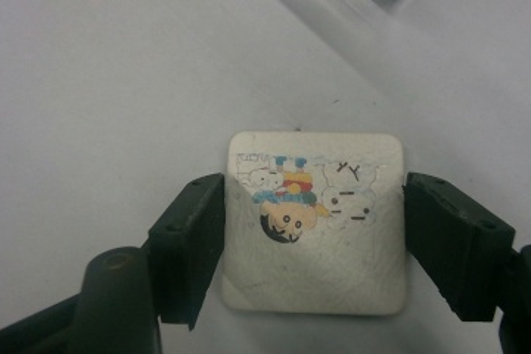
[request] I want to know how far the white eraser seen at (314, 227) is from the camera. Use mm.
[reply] 90 mm.
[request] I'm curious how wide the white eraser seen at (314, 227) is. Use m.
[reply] 0.051 m.
